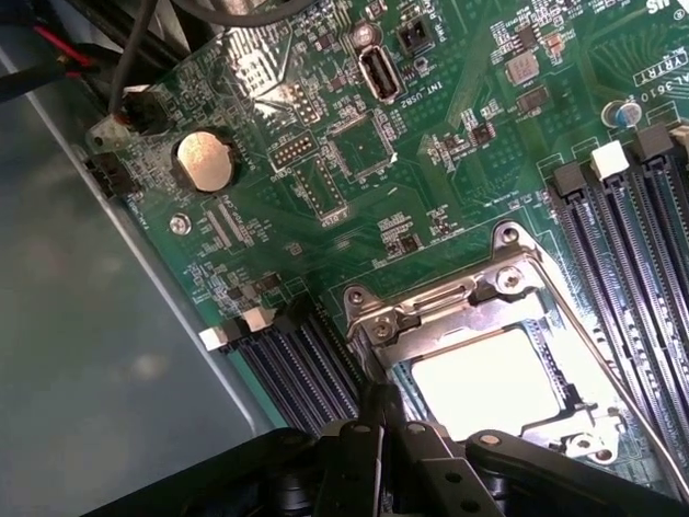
How far does the cpu at <495, 380> lie from the point of view of this shot? Round it. Answer in a sentence.
The cpu at <495, 380> sits about 0.15 m away.

How far does the coin battery at <204, 161> lie from the point of view of this shot? Round it. Answer in a sentence.
The coin battery at <204, 161> sits about 0.14 m away.

How far does the metal-framed socket at <434, 313> lie from the point of view of this shot? Round it. Answer in a sentence.
The metal-framed socket at <434, 313> sits about 0.15 m away.

How far does the green motherboard at <456, 95> lie from the point of view of this shot? Round it. Answer in a sentence.
The green motherboard at <456, 95> sits about 0.13 m away.

How far does the point at <21, 475> lie from the point of view of this shot? Round it. Answer in a sentence.
The point at <21, 475> sits about 0.10 m away.

How far does the point at <31, 311> lie from the point of view of this shot? Round it. Answer in a sentence.
The point at <31, 311> sits about 0.12 m away.

Figure out whether the point at <593, 238> or the point at <36, 426> is nearer the camera. Answer in a sentence.
The point at <36, 426> is nearer.

